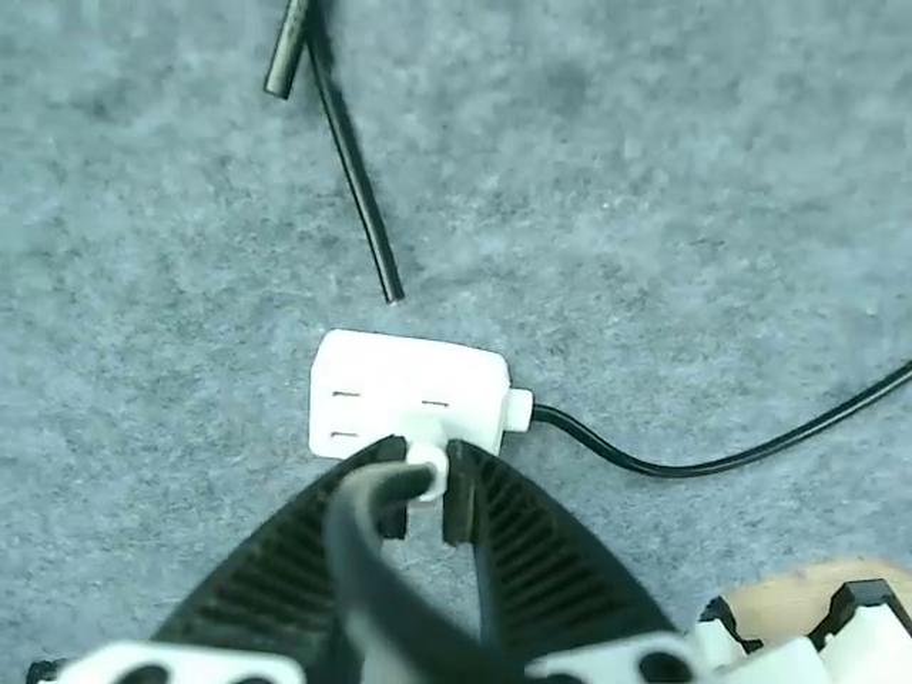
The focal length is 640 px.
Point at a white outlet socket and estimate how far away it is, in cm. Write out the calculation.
Position in the image: (409, 396)
Edges: (309, 393), (531, 398)
Span in the image = √((531 − 309)² + (398 − 393)²) = 222 px
Actual span ≈ 5.7 cm
Depth = focal length × actual span ÷ span in the image = 640 × 5.7 ÷ 222 = 16.4 cm
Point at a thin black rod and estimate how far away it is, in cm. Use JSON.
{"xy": [349, 166], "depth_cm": 14.7}
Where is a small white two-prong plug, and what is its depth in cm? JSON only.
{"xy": [425, 458], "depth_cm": 12.7}
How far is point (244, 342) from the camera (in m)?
0.170
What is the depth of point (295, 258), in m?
0.161
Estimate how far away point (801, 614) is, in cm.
22.0
